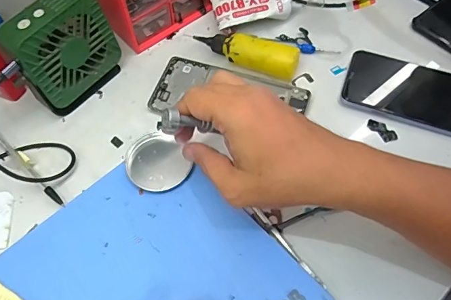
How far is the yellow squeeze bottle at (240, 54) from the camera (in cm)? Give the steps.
Opposite edges: (193, 36), (297, 67)
Real span ≈ 12.1 cm
Span in pixels = √((297 - 193)² + (67 - 36)²) = 109 px
Focal length ≈ 410 px
Distance = focal length · real span / span in pixels = 410 · 12.1 / 109 = 45.5 cm
